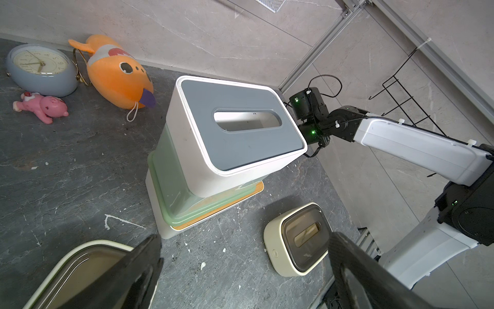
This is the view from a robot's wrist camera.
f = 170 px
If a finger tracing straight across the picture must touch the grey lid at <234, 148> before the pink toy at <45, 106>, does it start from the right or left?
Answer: Right
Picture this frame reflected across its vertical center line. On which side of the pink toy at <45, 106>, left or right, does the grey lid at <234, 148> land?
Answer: Left
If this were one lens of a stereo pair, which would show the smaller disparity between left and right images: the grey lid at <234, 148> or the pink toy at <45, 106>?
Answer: The pink toy
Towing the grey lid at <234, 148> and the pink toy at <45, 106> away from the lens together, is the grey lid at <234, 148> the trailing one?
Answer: Yes
